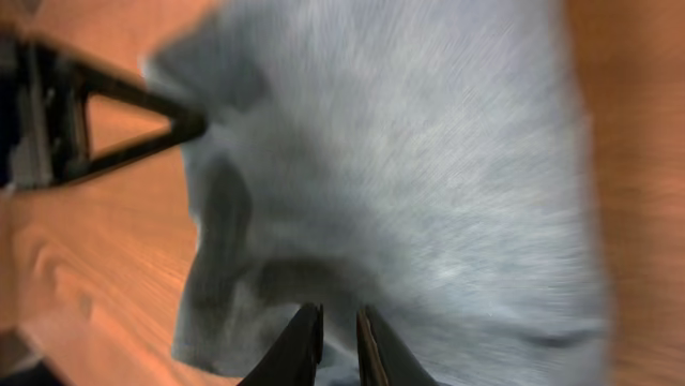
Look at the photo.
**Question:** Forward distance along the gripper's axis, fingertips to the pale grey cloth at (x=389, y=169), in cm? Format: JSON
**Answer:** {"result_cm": 12.3}

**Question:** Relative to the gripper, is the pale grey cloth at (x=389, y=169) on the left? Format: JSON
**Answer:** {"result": false}

